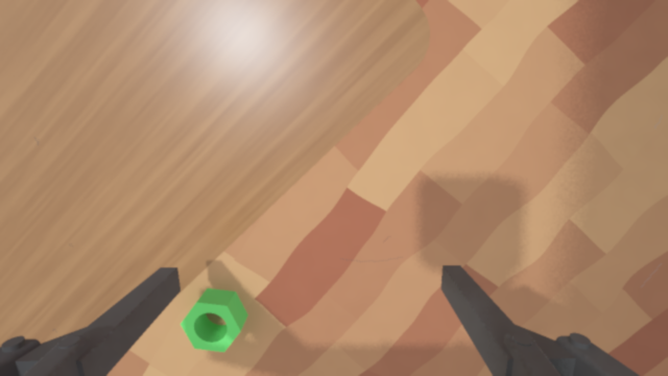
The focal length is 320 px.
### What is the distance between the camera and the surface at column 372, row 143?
15.1 centimeters.

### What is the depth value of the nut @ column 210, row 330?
16.6 centimeters.

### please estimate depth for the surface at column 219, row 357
17.6 centimeters.

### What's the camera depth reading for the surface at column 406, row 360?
17.5 centimeters.

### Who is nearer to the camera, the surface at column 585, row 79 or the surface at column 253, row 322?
The surface at column 585, row 79.

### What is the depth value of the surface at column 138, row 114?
14.9 centimeters.

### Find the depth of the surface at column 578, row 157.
15.1 centimeters.

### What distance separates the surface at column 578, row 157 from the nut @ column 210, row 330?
19.9 centimeters.

